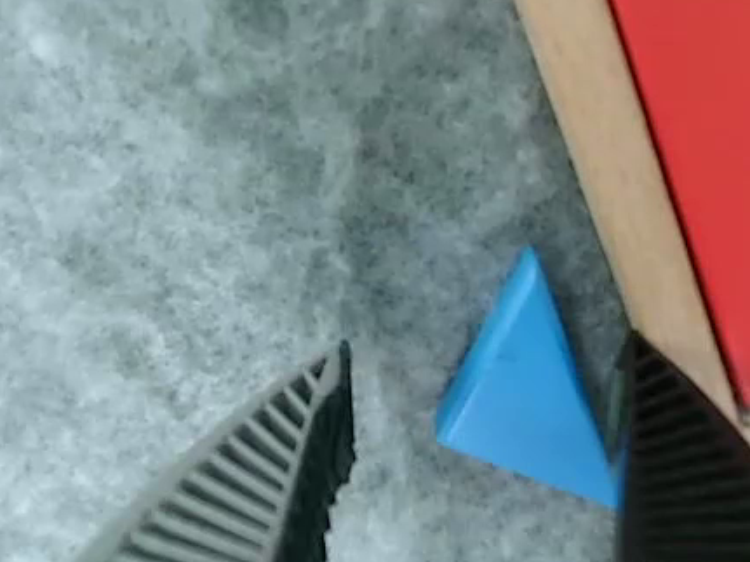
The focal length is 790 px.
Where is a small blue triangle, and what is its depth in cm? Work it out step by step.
Location: (515, 411)
Opposite edges: (436, 428), (577, 374)
Size in the image = sqrt((577 - 436)^2 + (428 - 374)^2) = 151 px
True size ≈ 2.6 cm
Distance from the camera = focal length * true size / size in the image = 790 * 2.6 / 151 = 13.6 cm
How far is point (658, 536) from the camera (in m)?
0.09
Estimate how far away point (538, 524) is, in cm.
14.6
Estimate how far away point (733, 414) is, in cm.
13.2
